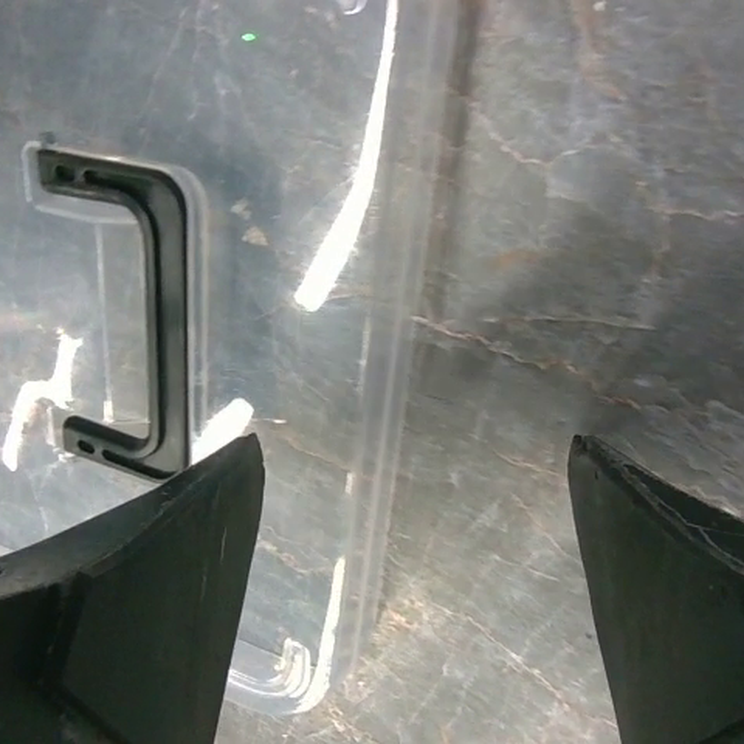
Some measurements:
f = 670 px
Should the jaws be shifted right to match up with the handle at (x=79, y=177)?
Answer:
no
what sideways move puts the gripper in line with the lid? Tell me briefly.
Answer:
Just about 10.0 centimeters to the left.
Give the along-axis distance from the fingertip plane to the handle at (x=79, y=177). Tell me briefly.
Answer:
5.5 centimeters forward.
